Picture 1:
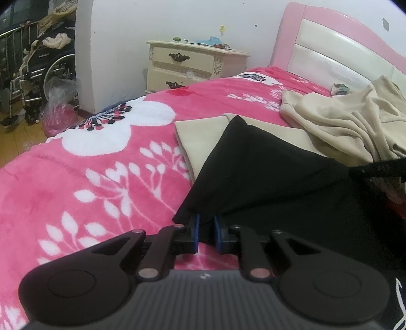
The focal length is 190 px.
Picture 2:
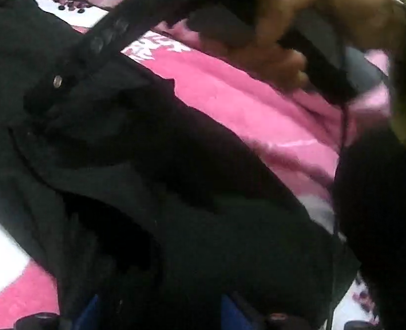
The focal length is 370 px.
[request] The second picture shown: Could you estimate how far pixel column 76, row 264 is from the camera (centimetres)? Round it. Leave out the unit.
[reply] 16
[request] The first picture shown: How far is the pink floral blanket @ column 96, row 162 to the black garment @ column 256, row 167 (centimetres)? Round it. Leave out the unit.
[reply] 16
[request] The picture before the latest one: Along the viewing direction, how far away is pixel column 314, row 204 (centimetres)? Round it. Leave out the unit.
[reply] 18
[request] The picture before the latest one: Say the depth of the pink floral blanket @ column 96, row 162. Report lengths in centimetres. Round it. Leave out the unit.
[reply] 18
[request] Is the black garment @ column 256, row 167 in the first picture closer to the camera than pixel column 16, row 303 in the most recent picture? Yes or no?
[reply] no
